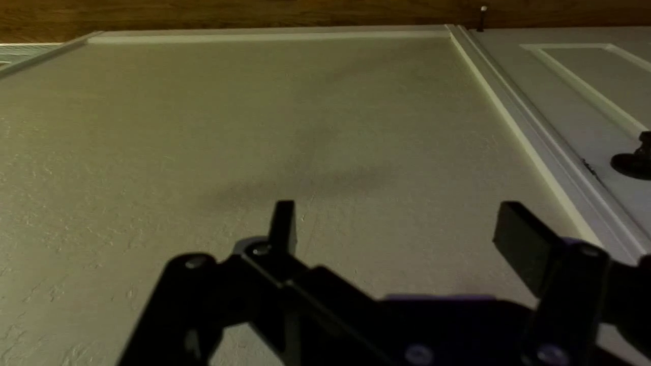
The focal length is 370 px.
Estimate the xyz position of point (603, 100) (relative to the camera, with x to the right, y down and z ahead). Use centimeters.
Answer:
(54.1, -16.5, 73.3)

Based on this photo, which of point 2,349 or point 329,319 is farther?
point 2,349

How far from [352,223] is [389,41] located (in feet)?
2.84

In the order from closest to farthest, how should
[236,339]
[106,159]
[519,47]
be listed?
[236,339] → [106,159] → [519,47]

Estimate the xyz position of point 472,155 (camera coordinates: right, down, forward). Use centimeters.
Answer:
(22.6, -4.6, 58.4)

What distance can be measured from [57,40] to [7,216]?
1.27 metres

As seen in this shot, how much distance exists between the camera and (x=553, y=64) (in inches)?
36.68

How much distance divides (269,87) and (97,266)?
1.843 feet

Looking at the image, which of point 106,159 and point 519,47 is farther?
point 519,47

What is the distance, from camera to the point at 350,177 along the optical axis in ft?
1.79

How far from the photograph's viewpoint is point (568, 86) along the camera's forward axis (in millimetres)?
810

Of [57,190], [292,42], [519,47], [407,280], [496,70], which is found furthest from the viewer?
[292,42]

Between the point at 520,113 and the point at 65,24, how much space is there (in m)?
1.58

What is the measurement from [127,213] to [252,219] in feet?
0.56

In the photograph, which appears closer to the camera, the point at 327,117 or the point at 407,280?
the point at 407,280

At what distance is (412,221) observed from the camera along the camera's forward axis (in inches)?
18.06

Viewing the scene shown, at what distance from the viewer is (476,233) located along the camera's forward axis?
17.20 inches

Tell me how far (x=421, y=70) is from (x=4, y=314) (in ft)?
2.89

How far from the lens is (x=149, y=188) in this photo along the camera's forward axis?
543mm

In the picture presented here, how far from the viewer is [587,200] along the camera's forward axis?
18.49 inches

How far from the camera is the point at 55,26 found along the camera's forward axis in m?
1.41

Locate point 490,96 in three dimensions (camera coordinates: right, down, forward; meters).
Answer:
(0.336, -0.182, 0.772)

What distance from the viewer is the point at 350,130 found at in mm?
669
